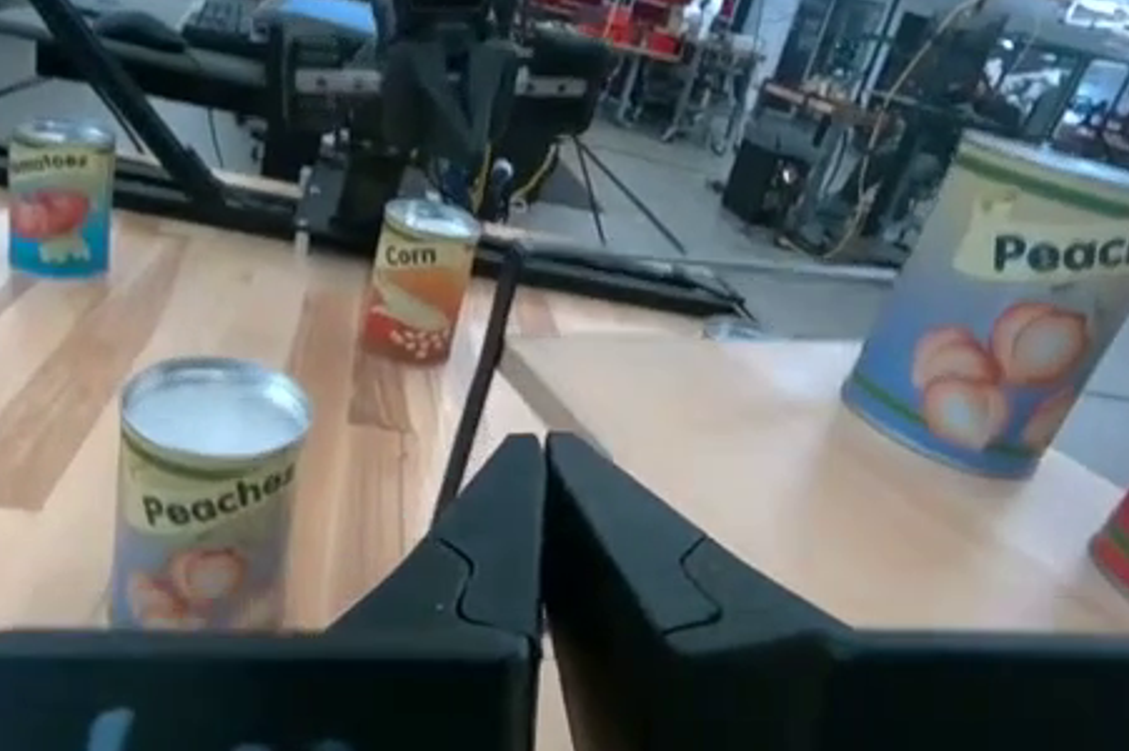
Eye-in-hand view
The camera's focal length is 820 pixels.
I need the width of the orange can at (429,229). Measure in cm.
6.2 cm, roughly.
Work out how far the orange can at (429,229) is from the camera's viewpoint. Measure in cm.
Its depth is about 52.8 cm.
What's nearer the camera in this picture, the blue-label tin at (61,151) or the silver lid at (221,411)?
That would be the silver lid.
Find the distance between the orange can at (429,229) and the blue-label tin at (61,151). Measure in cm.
Around 24.6 cm.
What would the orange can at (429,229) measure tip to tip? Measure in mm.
109 mm or so.
